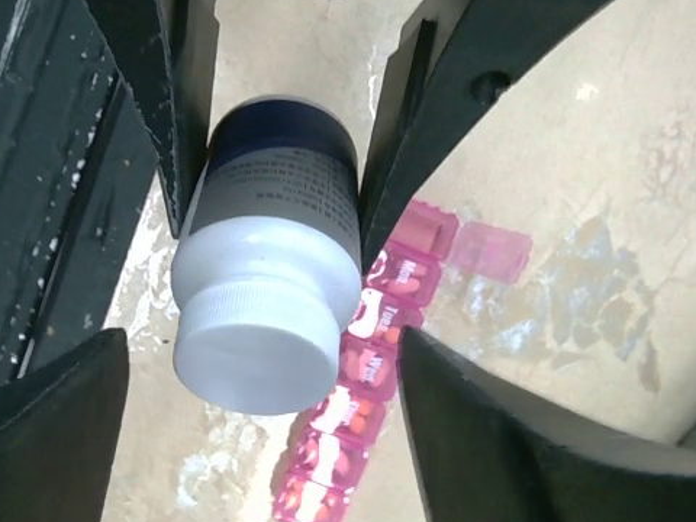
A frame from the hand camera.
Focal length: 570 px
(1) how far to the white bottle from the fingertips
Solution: 2.7 cm
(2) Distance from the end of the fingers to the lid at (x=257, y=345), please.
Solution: 2.4 cm
